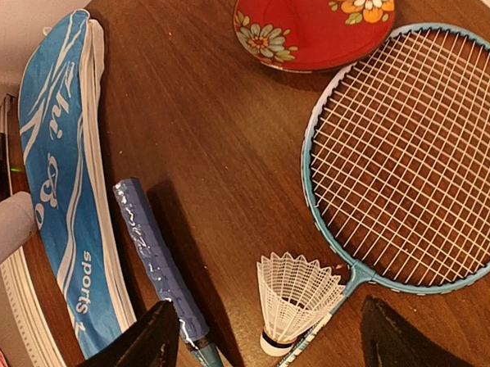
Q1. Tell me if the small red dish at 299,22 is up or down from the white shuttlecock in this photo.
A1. up

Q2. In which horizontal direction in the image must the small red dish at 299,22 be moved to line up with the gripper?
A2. left

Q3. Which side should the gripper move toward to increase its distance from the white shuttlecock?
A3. left

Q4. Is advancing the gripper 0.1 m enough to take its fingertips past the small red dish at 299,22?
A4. No

